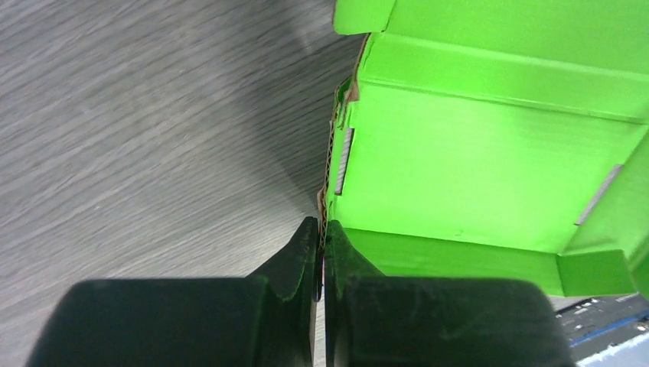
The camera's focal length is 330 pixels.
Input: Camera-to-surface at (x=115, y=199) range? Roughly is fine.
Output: ~14 cm
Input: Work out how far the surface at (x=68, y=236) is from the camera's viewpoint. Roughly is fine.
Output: ~14 cm
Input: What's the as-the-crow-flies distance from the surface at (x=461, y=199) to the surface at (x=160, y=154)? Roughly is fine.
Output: ~13 cm
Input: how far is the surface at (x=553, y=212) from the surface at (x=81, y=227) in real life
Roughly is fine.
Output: ~20 cm
